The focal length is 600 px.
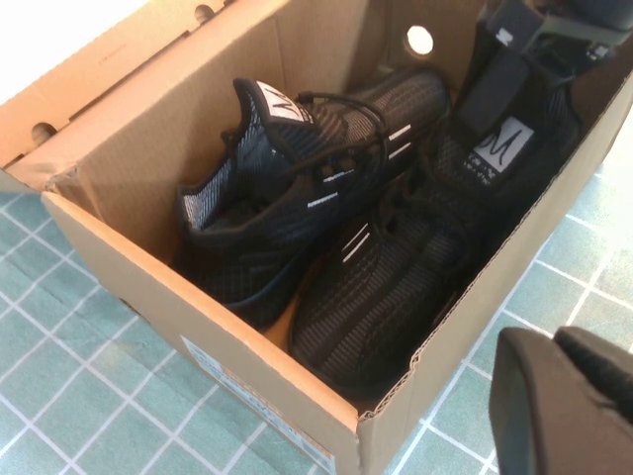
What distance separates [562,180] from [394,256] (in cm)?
10.5

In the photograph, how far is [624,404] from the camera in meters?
0.082

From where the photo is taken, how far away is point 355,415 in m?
0.232

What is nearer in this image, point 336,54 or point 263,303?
point 263,303

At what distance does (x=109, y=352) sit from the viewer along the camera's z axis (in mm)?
399

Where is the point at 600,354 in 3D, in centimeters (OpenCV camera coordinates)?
(4.6, 1.7, 9.7)

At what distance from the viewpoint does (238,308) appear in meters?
0.376

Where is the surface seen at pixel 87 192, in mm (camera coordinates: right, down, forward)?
(-128, -31, 342)

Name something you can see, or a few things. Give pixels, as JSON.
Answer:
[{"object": "black knit lace-up shoe", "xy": [396, 267]}]

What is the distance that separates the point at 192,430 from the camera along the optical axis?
36.4 centimetres

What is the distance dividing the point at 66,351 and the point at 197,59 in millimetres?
210

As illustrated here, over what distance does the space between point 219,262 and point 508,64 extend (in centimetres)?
19.4

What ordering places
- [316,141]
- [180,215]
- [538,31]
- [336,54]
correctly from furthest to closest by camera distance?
[336,54] → [316,141] → [180,215] → [538,31]

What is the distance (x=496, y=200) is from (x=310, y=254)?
0.406 feet

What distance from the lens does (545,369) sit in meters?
0.093

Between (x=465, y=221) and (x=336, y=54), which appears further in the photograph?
(x=336, y=54)

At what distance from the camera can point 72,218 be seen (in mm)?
306

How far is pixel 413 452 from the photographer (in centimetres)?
34.3
